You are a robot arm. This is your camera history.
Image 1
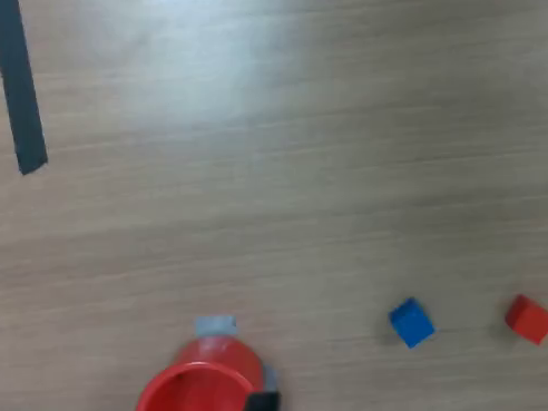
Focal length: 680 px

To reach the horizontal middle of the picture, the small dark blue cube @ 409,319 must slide left.
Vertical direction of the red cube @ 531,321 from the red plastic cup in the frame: up
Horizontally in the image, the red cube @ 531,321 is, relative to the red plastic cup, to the right.
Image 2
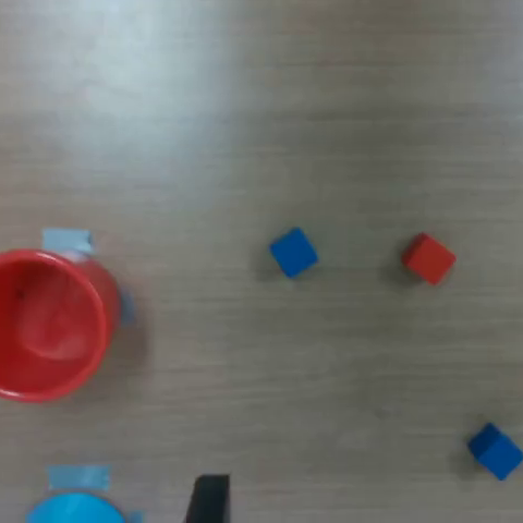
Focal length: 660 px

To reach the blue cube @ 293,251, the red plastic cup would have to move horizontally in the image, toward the right.
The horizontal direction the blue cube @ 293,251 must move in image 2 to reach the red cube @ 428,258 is right.
